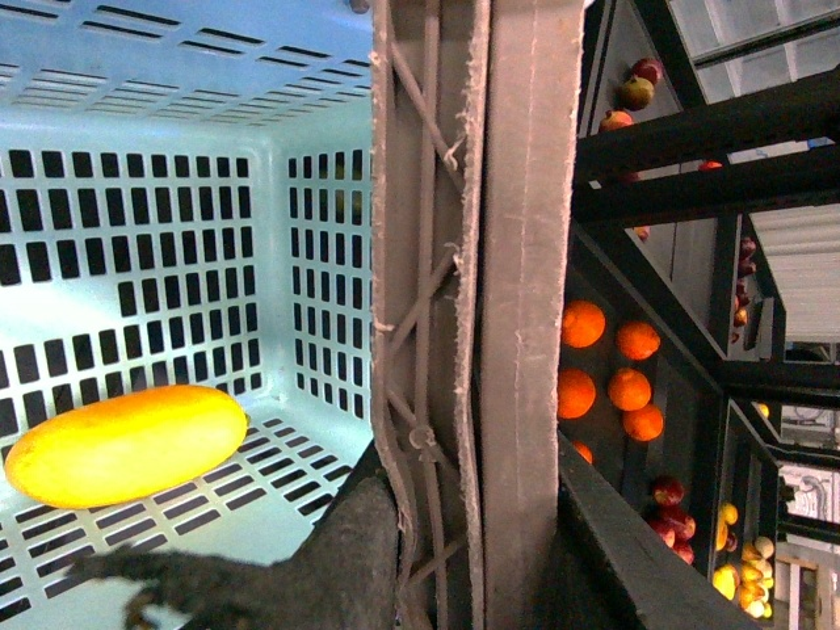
I'm wondering whether the yellow mango is less wide than 10 centimetres. Yes or no? Answer: Yes
Along the viewing direction, how far away is the yellow mango? Answer in a sentence. Answer: From the viewpoint of this photo, the yellow mango is 27.8 centimetres away.
